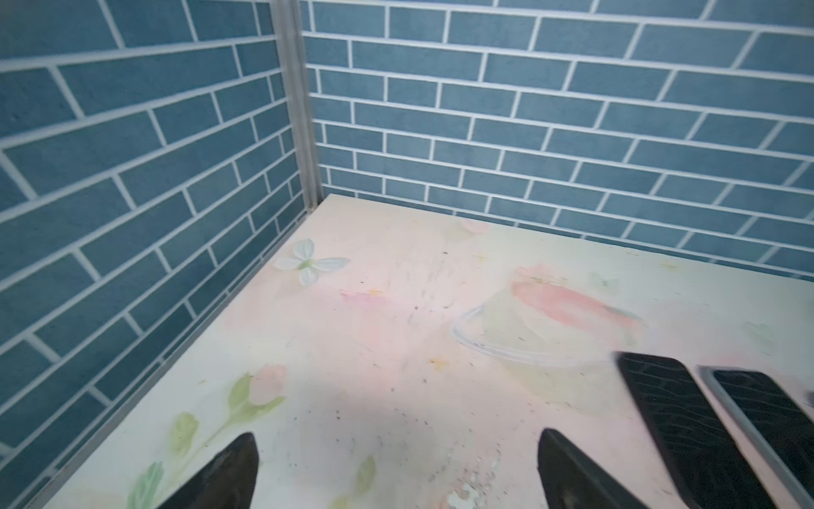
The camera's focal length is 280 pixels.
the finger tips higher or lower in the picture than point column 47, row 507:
higher
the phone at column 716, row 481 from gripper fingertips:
36.2 centimetres
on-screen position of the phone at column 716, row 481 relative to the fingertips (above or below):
below
